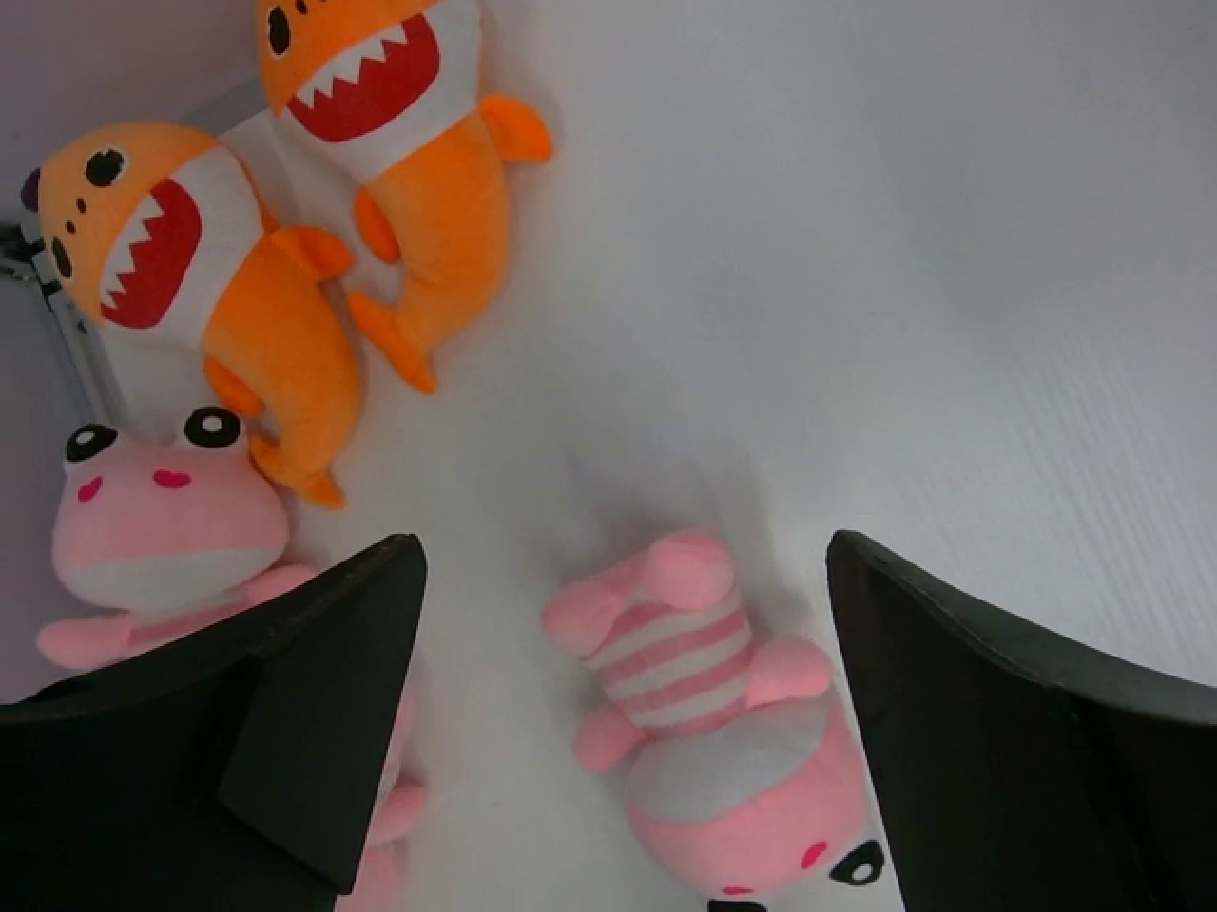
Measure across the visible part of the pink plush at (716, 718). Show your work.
True span: about 10.5 cm
Endpoints: (635, 760), (828, 662)
Span in the image = sqrt((828 - 635)^2 + (760 - 662)^2) = 216 px
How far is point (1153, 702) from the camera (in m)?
0.066
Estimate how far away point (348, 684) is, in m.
0.111
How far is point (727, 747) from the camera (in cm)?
33.4
